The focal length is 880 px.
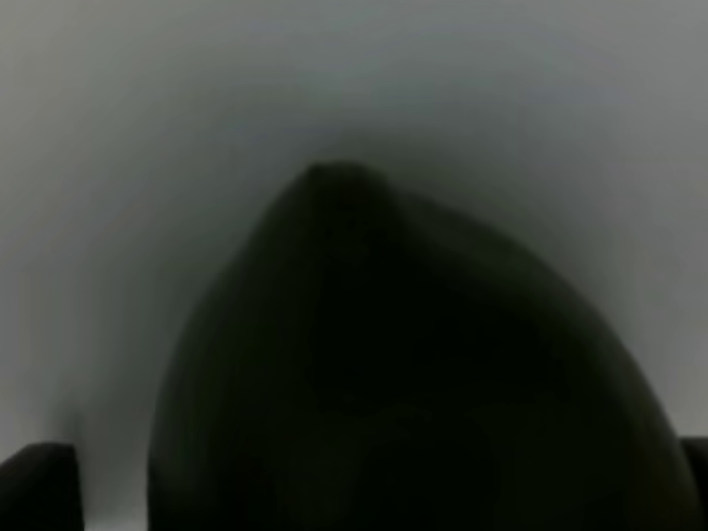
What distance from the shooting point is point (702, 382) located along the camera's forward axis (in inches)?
5.87

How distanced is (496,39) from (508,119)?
0.012m

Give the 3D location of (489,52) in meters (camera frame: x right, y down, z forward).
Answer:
(0.019, -0.030, 0.125)

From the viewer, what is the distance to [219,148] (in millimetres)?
125

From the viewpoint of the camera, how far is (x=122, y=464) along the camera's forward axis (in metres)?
0.140

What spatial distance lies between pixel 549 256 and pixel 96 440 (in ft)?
0.251

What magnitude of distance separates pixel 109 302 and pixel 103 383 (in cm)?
1.4

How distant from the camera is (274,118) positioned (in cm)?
12.5

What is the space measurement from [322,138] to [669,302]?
0.205 feet

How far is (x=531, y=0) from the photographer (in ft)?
0.406

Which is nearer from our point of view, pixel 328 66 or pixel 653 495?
pixel 653 495

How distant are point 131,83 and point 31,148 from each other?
17 millimetres

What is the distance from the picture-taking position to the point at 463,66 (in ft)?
0.412

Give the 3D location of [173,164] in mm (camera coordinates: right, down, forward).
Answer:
(-26, -14, 125)

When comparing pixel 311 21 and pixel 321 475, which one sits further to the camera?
pixel 311 21

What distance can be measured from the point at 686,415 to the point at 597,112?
56mm

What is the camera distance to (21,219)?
125 mm

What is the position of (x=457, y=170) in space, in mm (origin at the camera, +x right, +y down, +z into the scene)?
(16, -14, 131)

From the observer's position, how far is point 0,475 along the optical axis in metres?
0.108

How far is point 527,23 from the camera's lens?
4.91 inches

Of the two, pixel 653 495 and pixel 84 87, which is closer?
pixel 653 495
